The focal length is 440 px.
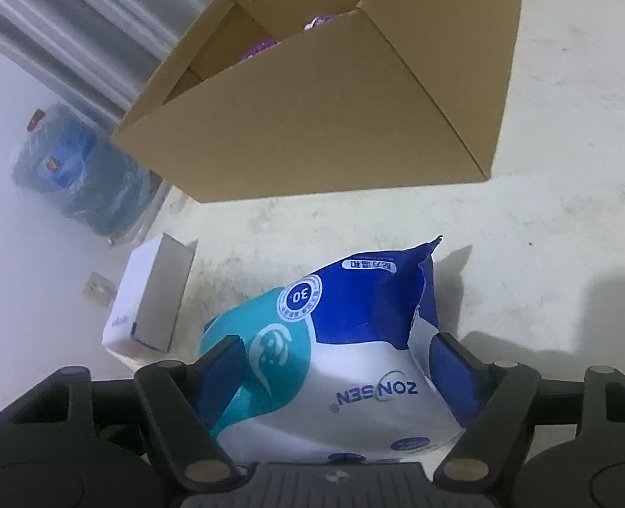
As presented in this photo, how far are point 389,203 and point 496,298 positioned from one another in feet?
0.294

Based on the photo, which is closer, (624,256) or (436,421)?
(436,421)

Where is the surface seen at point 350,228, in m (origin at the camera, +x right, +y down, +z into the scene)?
(0.021, -0.014, 0.253)

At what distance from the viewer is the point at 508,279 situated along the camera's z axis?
0.571 ft

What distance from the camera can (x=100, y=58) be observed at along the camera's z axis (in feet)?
2.298

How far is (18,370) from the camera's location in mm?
1022

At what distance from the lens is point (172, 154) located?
322 mm

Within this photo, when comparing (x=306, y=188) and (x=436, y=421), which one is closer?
(x=436, y=421)

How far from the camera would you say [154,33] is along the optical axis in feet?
2.176

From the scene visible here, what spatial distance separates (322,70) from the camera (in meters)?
0.177

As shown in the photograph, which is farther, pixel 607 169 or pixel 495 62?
pixel 495 62

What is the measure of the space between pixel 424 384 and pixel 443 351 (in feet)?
0.034

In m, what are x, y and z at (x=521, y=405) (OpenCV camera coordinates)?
(0.038, 0.029, 0.073)

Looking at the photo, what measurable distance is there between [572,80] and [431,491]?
0.225 metres

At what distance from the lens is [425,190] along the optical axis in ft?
0.751

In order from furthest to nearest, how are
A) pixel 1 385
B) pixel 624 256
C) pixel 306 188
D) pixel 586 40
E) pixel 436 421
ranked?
pixel 1 385
pixel 306 188
pixel 586 40
pixel 624 256
pixel 436 421

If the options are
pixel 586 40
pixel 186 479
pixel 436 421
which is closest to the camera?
pixel 186 479

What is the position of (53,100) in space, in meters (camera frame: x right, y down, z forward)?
(-0.687, -0.391, 0.980)

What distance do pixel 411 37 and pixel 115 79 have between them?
2.459ft

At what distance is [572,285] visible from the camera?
0.501ft

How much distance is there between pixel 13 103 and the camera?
36.21 inches

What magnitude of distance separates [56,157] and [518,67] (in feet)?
3.436

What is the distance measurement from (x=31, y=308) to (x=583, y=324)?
1.274 m
